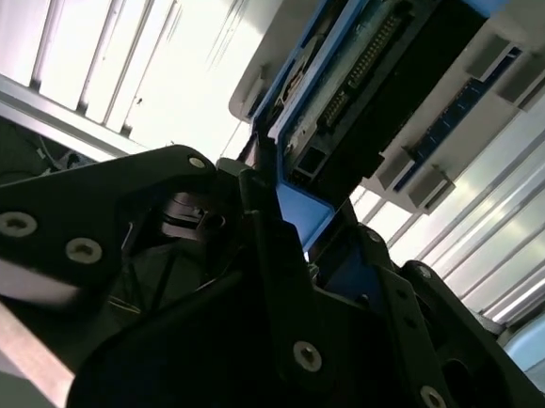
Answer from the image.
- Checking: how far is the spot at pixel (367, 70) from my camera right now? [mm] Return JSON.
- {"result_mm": 104}
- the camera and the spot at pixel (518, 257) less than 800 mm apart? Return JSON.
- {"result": true}
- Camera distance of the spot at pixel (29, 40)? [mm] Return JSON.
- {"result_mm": 287}
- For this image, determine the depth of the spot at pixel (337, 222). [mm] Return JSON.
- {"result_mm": 134}
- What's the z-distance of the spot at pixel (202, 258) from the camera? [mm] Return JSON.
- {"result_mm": 106}
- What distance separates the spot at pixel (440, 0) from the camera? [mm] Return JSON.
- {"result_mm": 92}
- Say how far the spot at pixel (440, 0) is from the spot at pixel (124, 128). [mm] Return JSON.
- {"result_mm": 293}
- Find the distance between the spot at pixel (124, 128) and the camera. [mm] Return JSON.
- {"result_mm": 328}
